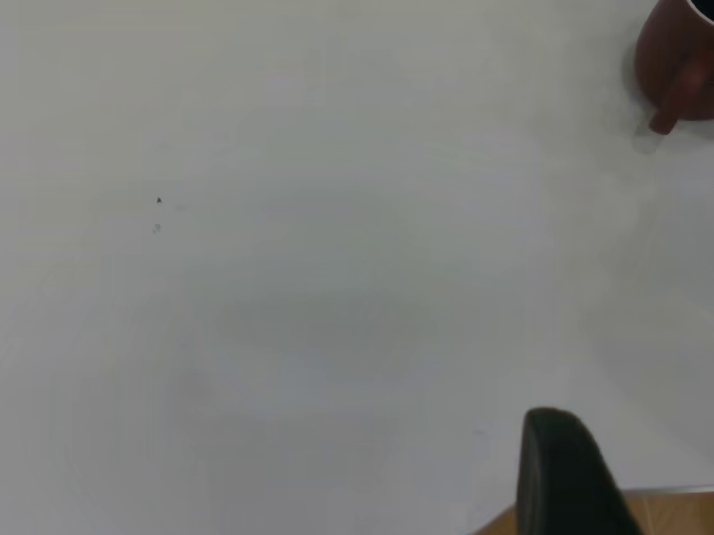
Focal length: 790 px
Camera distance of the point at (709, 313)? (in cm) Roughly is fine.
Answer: 51 cm.
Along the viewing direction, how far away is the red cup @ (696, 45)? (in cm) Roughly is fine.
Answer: Depth: 51 cm.
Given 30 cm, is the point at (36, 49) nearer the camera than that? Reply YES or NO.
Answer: NO
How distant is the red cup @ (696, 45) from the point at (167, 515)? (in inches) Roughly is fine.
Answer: Roughly 17 in.
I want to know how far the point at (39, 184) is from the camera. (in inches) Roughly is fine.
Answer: Close to 21 in.
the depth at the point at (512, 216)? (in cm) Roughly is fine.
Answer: Roughly 54 cm.
